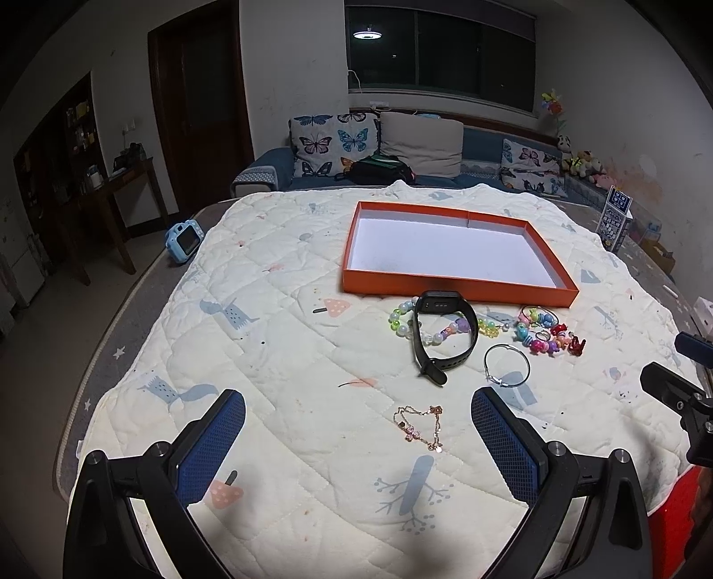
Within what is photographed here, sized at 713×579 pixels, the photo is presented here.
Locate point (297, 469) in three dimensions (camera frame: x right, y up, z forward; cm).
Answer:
(-4.3, -11.6, 17.1)

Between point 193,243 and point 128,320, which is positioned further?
point 193,243

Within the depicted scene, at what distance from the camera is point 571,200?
151.3cm

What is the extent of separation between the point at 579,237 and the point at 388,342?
49.2cm

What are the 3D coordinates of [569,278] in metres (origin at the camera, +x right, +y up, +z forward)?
(0.284, 0.043, 0.284)

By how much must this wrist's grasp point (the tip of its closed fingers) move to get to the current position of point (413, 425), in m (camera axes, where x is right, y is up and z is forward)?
(0.044, -0.054, 0.064)

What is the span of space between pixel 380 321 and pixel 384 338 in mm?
21

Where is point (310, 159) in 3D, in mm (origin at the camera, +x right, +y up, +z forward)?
(-318, 1019, 1639)

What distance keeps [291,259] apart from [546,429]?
355mm

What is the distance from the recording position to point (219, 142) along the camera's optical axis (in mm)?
1760

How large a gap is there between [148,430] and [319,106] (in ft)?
7.264

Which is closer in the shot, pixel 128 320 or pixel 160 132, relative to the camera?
pixel 128 320

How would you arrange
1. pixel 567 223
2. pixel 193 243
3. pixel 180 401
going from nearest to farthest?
1. pixel 180 401
2. pixel 193 243
3. pixel 567 223

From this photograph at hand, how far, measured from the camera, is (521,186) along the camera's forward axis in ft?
5.383

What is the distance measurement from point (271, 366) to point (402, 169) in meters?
1.615

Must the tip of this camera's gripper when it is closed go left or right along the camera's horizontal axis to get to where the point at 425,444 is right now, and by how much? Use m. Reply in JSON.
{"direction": "right", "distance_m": 0.051}

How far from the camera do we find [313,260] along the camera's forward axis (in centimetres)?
35.6

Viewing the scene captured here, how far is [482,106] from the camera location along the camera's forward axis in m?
1.969

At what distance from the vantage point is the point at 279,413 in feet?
0.675

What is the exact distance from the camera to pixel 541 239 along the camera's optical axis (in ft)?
1.170

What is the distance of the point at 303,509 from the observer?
148mm

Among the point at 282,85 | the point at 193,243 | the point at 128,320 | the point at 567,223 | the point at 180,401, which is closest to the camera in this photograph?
the point at 180,401

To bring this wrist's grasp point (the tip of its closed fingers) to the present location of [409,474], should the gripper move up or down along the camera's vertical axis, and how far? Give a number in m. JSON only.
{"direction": "down", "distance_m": 0.081}

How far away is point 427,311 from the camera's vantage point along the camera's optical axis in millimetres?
282

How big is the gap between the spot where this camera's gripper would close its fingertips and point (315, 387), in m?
0.103

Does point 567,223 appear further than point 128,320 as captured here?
Yes

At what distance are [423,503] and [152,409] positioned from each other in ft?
0.802
